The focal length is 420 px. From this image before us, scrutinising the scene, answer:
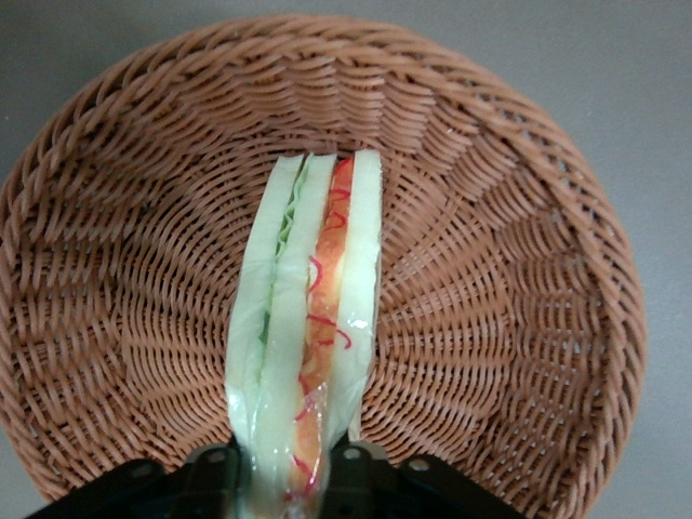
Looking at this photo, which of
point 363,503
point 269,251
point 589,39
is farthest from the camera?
point 589,39

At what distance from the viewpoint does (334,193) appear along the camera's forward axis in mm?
166

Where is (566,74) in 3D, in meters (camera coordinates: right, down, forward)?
(0.105, -0.093, 0.202)

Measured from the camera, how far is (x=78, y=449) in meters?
0.22

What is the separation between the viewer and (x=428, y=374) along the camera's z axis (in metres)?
0.22

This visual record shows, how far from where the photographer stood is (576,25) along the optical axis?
19.8 cm

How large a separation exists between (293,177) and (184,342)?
0.377 feet

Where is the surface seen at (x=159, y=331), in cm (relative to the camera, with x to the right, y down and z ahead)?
(-10.3, 3.6, 22.8)

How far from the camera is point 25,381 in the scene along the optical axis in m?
0.20

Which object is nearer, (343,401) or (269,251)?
(343,401)

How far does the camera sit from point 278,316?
0.14 meters

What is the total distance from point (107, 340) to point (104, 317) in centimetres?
1.4

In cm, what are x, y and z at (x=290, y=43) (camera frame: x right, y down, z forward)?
(-2.1, -8.1, 15.2)

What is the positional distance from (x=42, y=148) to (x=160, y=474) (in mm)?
140

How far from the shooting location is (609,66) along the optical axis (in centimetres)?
20.1

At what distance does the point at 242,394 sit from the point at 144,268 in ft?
0.40

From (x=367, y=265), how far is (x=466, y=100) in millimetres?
71

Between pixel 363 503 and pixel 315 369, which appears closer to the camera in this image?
pixel 363 503

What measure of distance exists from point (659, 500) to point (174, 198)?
12.83 inches

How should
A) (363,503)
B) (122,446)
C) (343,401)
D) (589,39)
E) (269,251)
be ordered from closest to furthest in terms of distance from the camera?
(363,503)
(343,401)
(269,251)
(589,39)
(122,446)

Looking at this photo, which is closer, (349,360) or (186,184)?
(349,360)

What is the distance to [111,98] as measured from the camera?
16.1 cm

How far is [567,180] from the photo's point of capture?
161 mm
